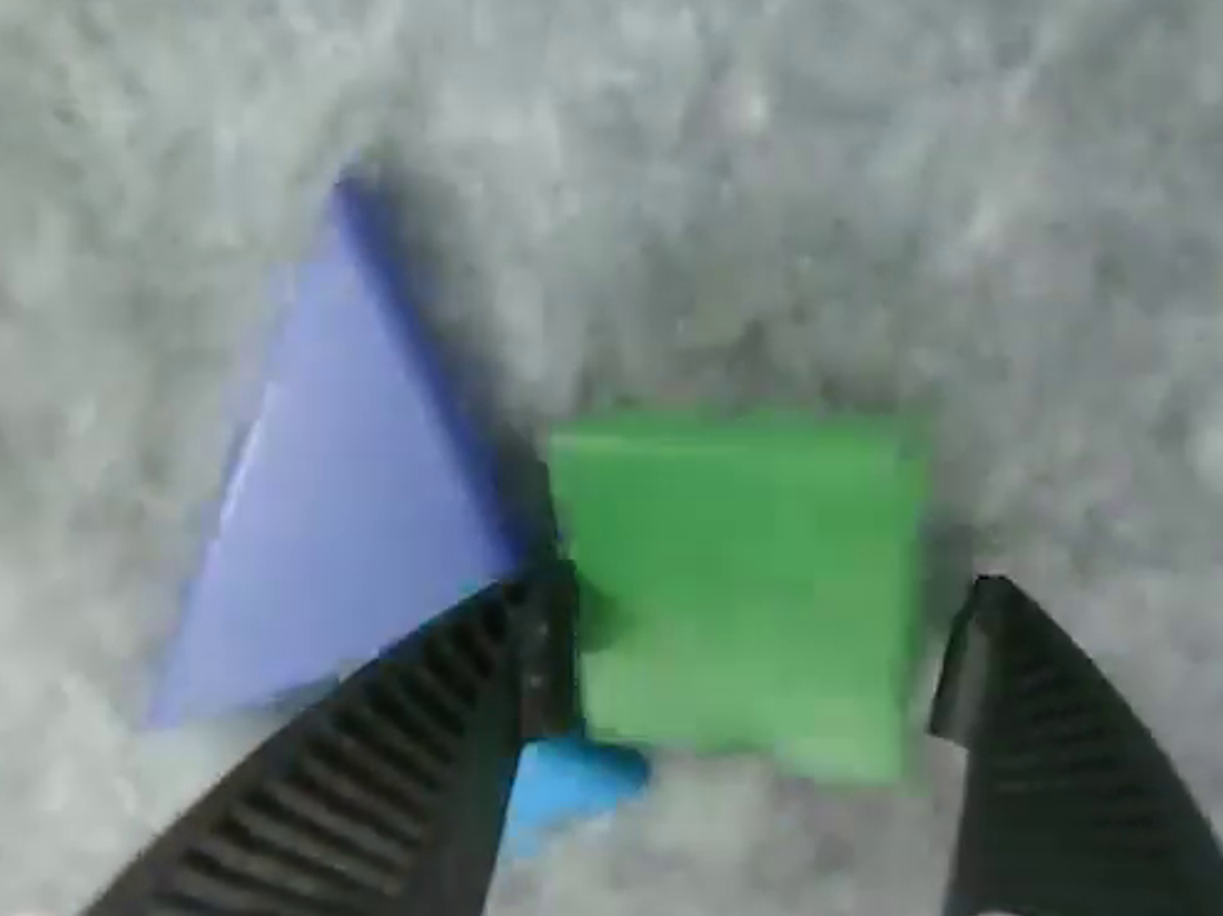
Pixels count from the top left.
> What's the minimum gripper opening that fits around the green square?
33 mm
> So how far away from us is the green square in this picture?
112 mm
